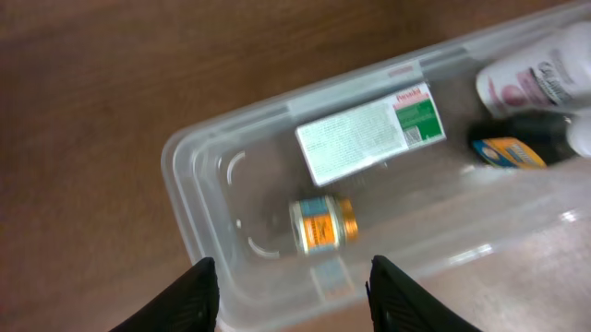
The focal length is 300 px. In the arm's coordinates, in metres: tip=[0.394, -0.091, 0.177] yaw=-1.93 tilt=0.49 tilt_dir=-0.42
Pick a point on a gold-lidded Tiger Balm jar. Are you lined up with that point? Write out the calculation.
Gold-lidded Tiger Balm jar: at (323, 217)
Where the gripper would land: (287, 209)
Offset right in the picture ~ 0.028 m
Offset up in the picture ~ -0.001 m
Picture right, in the arm's axes = (cos(yaw), sin(yaw)) = (cos(-1.93), sin(-1.93)) = (-0.352, -0.936)
Picture up, in the arm's axes = (-sin(yaw), cos(yaw)) = (0.936, -0.352)
Move = offset right * picture right + offset up * picture up = 0.028 * (-0.352, -0.936) + (-0.001) * (0.936, -0.352) = (-0.011, -0.026) m
Goal = tip + move = (0.394, -0.091) + (-0.011, -0.026) = (0.383, -0.117) m
Distance to move = sqrt((-0.011)**2 + (-0.026)**2) = 0.028 m
Lined up (within 0.02 m)? 0.028 >= 0.02, so no
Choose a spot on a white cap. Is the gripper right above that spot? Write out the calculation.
White cap: at (575, 143)
Where the gripper would land: (287, 209)
Offset right in the picture ~ 0.185 m
Offset up in the picture ~ 0.053 m
Picture right, in the arm's axes = (cos(yaw), sin(yaw)) = (cos(-1.93), sin(-1.93)) = (-0.352, -0.936)
Picture up, in the arm's axes = (-sin(yaw), cos(yaw)) = (0.936, -0.352)
Move = offset right * picture right + offset up * picture up = 0.185 * (-0.352, -0.936) + 0.053 * (0.936, -0.352) = (-0.016, -0.192) m
Goal = tip + move = (0.394, -0.091) + (-0.016, -0.192) = (0.378, -0.283) m
Distance to move = sqrt((-0.016)**2 + (-0.192)**2) = 0.193 m
Lined up (within 0.02 m)? 0.193 >= 0.02, so no
